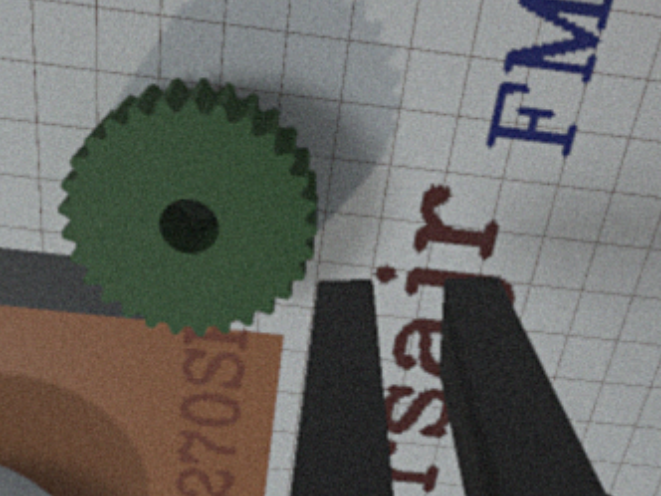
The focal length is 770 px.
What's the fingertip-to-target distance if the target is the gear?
4.7 cm.

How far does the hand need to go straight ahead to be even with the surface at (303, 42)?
4.1 cm.

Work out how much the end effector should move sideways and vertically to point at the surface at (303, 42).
Left by 1.6 cm, up by 3.4 cm.

